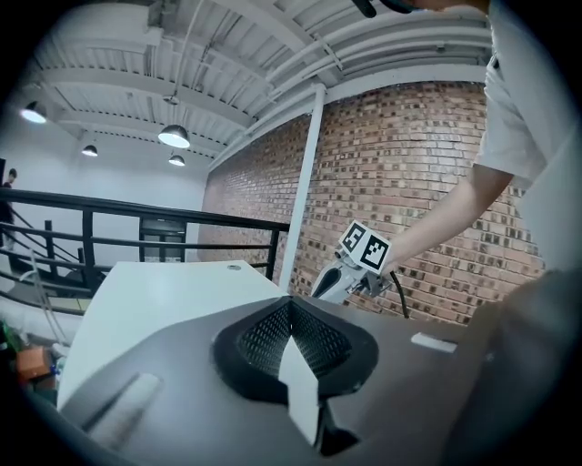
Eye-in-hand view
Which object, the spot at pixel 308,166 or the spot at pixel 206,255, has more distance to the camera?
spot at pixel 206,255
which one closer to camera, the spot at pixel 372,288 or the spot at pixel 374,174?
spot at pixel 372,288
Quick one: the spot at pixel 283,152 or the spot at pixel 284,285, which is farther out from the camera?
spot at pixel 283,152
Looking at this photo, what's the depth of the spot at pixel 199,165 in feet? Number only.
14.8
